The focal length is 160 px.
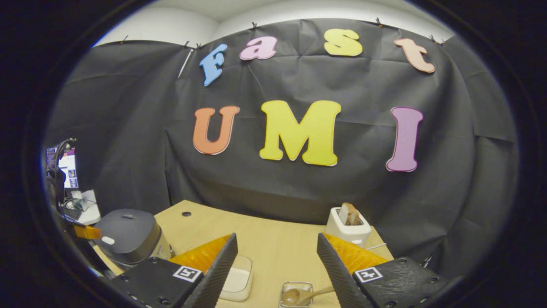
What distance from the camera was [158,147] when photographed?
0.98 meters

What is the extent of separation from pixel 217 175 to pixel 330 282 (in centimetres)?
77.4

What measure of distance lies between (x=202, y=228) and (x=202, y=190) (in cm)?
32.2

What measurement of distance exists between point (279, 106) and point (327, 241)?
694 millimetres

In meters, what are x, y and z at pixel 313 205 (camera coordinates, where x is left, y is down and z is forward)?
(-0.177, 0.250, 0.670)

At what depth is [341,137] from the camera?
0.61m

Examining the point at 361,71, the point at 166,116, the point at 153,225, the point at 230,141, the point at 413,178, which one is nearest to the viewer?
the point at 153,225

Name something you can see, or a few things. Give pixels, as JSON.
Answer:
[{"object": "holder", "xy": [296, 297]}]

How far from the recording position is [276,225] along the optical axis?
0.70 metres

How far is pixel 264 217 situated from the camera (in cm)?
77.6

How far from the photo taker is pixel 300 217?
70.4cm

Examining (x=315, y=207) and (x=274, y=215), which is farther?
(x=274, y=215)

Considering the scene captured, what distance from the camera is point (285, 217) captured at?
0.73m

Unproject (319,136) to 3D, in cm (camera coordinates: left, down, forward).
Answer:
(-18.6, -8.6, 64.9)

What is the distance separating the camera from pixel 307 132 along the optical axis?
668mm

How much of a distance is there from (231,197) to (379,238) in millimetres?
778

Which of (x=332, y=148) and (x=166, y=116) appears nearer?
(x=332, y=148)

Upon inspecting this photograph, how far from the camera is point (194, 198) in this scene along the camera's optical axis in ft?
3.12
